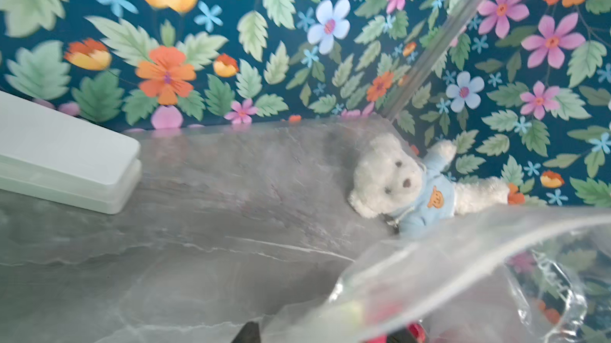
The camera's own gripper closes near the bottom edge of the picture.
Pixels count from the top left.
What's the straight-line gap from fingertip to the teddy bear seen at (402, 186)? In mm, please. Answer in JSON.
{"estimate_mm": 363}
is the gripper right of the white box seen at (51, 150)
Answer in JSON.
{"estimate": true}
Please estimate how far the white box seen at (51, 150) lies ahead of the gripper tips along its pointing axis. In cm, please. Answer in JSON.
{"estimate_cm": 17.7}
